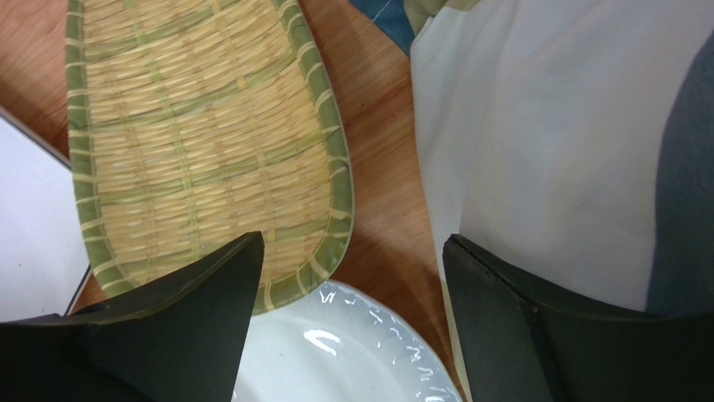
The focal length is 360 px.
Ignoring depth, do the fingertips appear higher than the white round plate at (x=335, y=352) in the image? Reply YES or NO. YES.
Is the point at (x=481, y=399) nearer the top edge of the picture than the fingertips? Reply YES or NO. NO.
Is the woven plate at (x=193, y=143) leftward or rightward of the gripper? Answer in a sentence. It's left for the woven plate at (x=193, y=143).
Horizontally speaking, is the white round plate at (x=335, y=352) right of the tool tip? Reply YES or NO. NO.
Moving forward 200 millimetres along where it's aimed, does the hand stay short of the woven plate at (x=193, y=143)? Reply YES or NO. NO.
